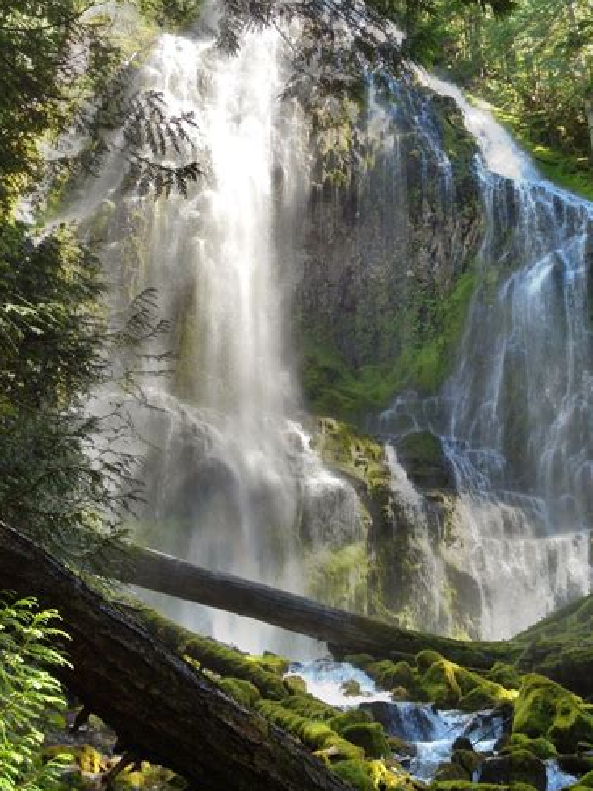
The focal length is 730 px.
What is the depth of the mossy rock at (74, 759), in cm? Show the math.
Edges: (45, 750), (104, 766)
Real size ≈ 30.8 cm
Size in the image = √((104 - 45)² + (766 - 750)²) = 61 px
Depth = focal length · real size / size in the image = 730 · 30.8 / 61 = 368.6 cm
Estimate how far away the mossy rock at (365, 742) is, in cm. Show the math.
Edges: (347, 724), (388, 755)
Real size ≈ 32.4 cm
Size in the image = √((388 - 347)² + (755 - 724)²) = 51 px
Depth = focal length · real size / size in the image = 730 · 32.4 / 51 = 463.8 cm
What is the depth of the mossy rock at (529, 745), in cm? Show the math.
Edges: (503, 742), (556, 755)
Real size ≈ 34.8 cm
Size in the image = √((556 - 503)² + (755 - 742)²) = 55 px
Depth = focal length · real size / size in the image = 730 · 34.8 / 55 = 461.9 cm
